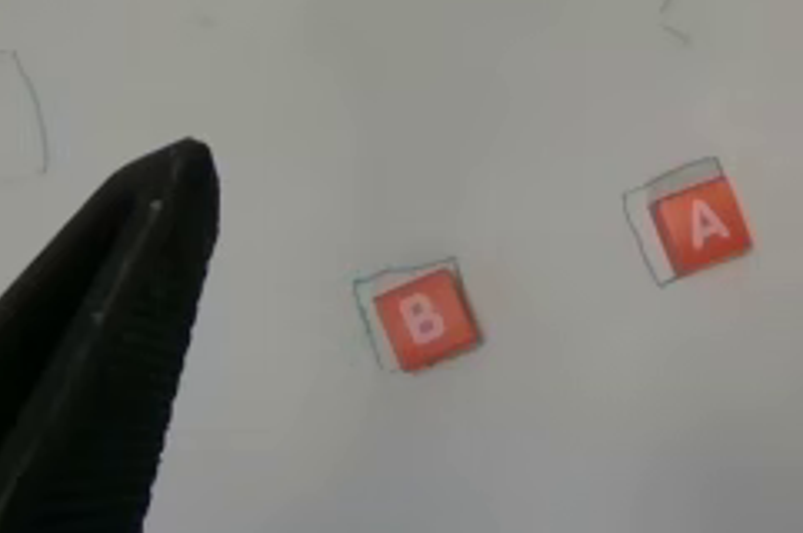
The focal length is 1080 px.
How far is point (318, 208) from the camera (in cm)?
41.3
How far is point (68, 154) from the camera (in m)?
0.41
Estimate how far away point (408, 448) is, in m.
0.41
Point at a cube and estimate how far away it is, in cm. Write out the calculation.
Pixel: (701, 224)
Edges: (661, 242), (742, 211)
Apparent span = √((742 − 661)² + (242 − 211)²) = 87 px
Actual span ≈ 3.4 cm
Depth = focal length × actual span ÷ apparent span = 1080 × 3.4 ÷ 87 = 42.2 cm
